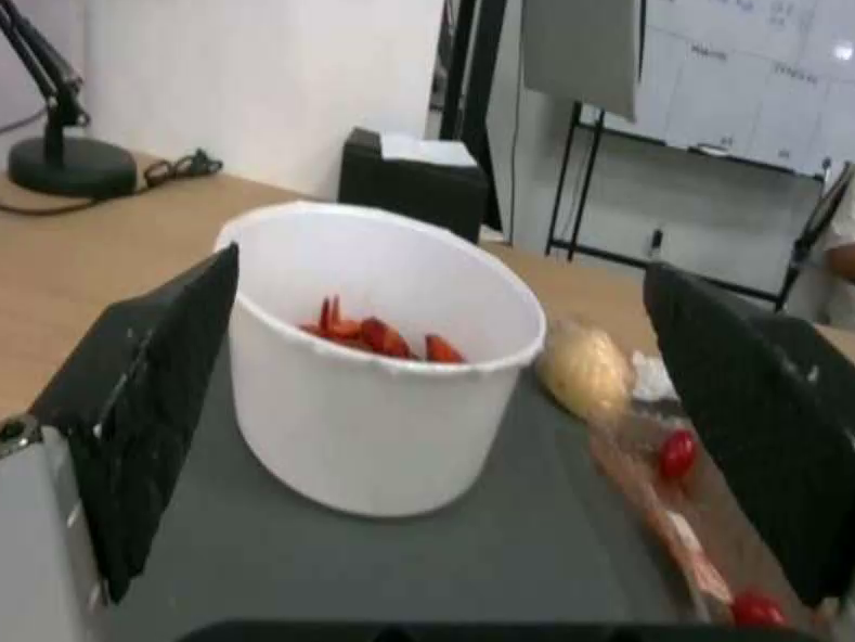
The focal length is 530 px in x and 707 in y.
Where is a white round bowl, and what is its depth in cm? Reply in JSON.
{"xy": [375, 435], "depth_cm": 30.0}
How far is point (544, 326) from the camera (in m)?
0.351
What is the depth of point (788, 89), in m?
2.749
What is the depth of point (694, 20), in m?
2.676
